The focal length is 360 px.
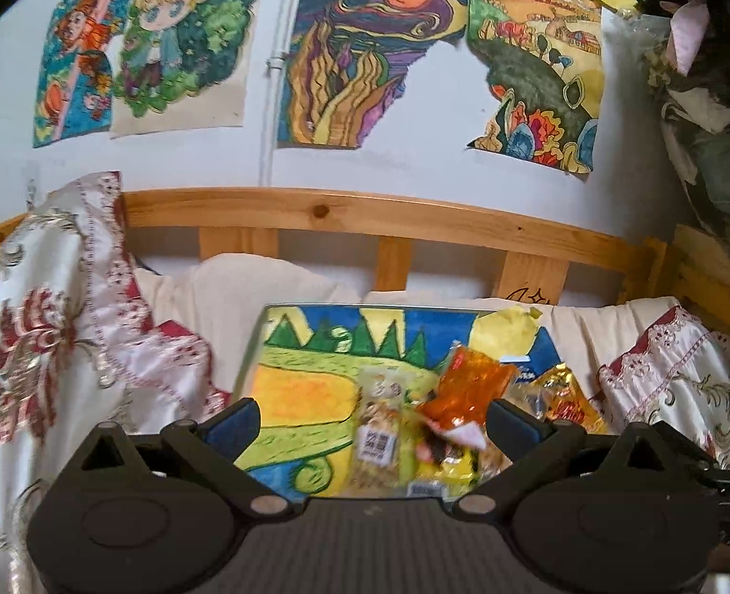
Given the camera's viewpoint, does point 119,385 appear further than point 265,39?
No

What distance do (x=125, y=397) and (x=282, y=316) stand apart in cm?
21.5

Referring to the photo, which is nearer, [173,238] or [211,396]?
[211,396]

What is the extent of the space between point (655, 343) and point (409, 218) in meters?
0.384

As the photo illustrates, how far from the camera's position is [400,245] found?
0.483 meters

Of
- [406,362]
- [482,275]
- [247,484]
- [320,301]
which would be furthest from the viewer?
[482,275]

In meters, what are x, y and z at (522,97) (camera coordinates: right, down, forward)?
(0.245, -0.319, 0.456)

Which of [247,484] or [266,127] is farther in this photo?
[266,127]

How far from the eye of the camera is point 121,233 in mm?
400

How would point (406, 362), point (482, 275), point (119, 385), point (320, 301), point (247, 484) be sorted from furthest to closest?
point (482, 275) > point (320, 301) > point (406, 362) > point (119, 385) > point (247, 484)

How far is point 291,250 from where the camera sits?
501mm

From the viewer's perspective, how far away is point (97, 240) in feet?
1.104

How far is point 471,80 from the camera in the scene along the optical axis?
450mm

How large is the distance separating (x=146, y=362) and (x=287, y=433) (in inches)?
6.31

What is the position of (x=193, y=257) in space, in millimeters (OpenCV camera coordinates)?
(-258, -62, 489)

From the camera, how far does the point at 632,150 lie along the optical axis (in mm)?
474

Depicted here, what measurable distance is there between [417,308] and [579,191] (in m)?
0.371

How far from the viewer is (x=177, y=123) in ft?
1.495

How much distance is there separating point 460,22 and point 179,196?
0.492m

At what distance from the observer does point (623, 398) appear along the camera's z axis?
307mm

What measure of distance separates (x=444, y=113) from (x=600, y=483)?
528 mm

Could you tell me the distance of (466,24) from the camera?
408 mm

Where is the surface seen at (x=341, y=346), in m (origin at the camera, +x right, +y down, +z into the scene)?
(-0.028, 0.059, 0.416)
